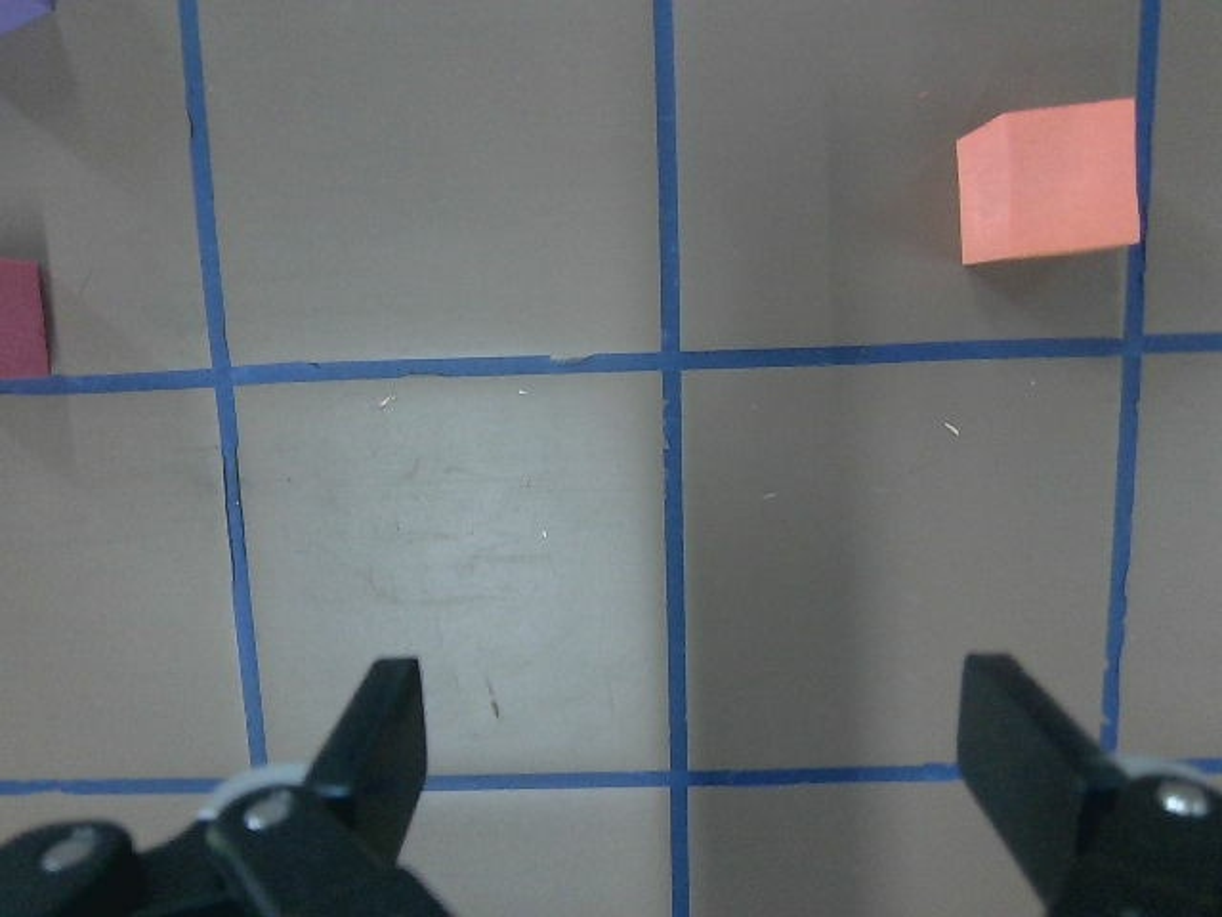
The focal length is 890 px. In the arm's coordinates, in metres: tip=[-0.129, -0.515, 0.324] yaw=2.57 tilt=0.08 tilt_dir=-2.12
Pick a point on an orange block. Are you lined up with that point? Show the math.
Orange block: pixel (1045, 172)
Where the gripper would land: (663, 451)
Error right in the picture ≈ 0.169 m
Error up in the picture ≈ 0.130 m
Picture right, in the arm's axes = (cos(yaw), sin(yaw)) = (cos(2.57), sin(2.57)) = (-0.841, 0.541)
Picture up, in the arm's axes = (-sin(yaw), cos(yaw)) = (-0.541, -0.841)
Move = error right × picture right + error up × picture up = 0.169 × (-0.841, 0.541) + 0.130 × (-0.541, -0.841) = (-0.212, -0.018) m
New position = tip + move = (-0.129, -0.515) + (-0.212, -0.018) = (-0.341, -0.533) m
Length of the move = √((-0.212)² + (-0.018)²) = 0.213 m
Lined up (within 0.02 m)? 0.213 ≥ 0.02, so no
